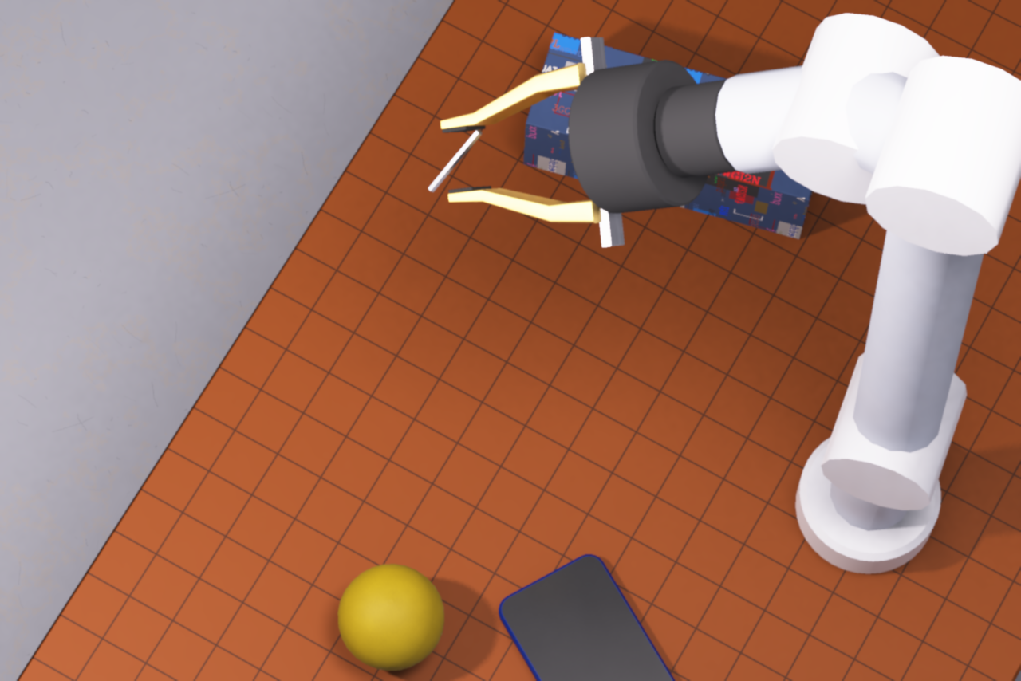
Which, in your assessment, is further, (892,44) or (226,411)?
(226,411)

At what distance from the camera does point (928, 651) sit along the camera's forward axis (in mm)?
2180

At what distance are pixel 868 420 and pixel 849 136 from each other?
307 millimetres

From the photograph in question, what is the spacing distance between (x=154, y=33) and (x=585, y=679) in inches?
40.51

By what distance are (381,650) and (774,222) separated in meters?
0.397

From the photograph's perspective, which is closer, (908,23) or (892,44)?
(892,44)

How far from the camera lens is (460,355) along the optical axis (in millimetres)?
2245

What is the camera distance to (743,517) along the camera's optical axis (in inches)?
86.99

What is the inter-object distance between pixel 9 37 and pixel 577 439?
3.157ft

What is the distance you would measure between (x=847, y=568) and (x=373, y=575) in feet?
1.003

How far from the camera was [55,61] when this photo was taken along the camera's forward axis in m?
2.986

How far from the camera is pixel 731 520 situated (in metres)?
2.209

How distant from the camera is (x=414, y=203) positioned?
2283 millimetres

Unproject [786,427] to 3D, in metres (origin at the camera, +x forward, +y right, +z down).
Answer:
(2.232, 0.179, 0.057)

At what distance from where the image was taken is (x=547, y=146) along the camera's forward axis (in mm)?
2256

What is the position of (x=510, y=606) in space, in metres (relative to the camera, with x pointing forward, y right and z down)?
(2.177, 0.000, 0.169)

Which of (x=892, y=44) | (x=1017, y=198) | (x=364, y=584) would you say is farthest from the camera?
(x=1017, y=198)

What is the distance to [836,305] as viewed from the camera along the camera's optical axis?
7.425 ft

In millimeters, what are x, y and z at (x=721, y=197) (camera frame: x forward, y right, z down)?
(2252, 138, -94)

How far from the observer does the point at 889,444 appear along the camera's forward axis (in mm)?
2021

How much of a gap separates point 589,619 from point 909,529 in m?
0.210

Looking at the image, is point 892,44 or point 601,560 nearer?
point 892,44

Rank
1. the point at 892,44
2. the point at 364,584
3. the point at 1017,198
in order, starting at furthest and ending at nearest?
1. the point at 1017,198
2. the point at 364,584
3. the point at 892,44
